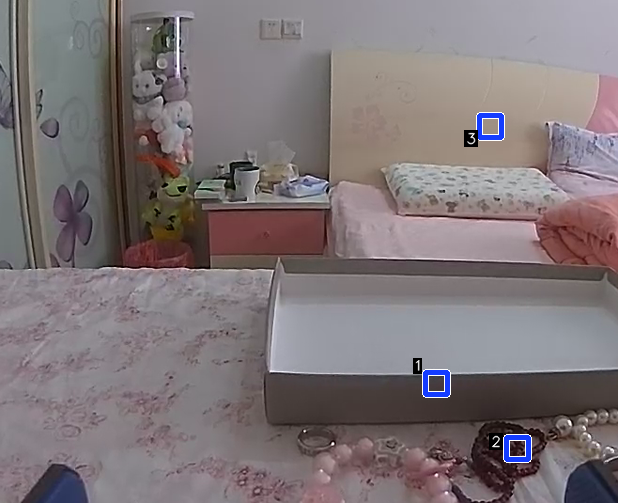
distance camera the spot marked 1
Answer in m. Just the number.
0.32
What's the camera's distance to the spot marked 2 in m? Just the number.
0.30
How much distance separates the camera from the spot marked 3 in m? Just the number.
2.31
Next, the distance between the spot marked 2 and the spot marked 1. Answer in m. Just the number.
0.06
